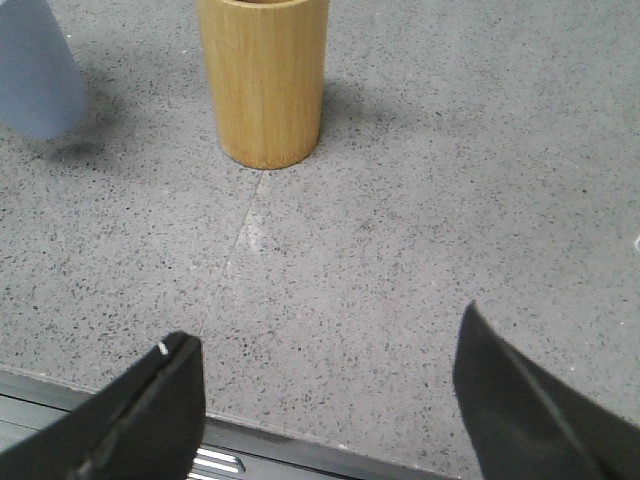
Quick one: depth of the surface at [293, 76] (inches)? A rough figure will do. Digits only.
12
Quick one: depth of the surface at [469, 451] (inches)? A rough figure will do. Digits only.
10
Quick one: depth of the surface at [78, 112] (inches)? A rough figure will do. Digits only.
13
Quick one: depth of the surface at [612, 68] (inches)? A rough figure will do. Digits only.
18
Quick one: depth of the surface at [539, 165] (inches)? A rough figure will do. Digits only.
15
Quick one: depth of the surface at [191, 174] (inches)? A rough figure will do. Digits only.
14
